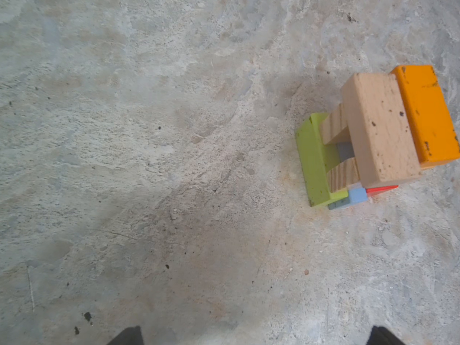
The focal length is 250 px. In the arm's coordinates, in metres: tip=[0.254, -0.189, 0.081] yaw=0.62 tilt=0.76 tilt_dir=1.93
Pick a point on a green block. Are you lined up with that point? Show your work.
Green block: at (318, 155)
Where the gripper would land if it went straight down: (224, 310)
Error right in the picture ≈ 0.059 m
Error up in the picture ≈ 0.097 m
Picture right, in the arm's axes = (cos(yaw), sin(yaw)) = (cos(0.62), sin(0.62)) = (0.814, 0.581)
Picture up, in the arm's axes = (-sin(yaw), cos(yaw)) = (-0.581, 0.814)
Move = error right · picture right + error up · picture up = 0.059 · (0.814, 0.581) + 0.097 · (-0.581, 0.814) = (-0.008, 0.113) m
Target = tip + move = (0.254, -0.189) + (-0.008, 0.113) = (0.246, -0.076) m
Distance to move = √((-0.008)² + 0.113²) = 0.113 m
Lined up (within 0.02 m)? 0.113 ≥ 0.02, so no
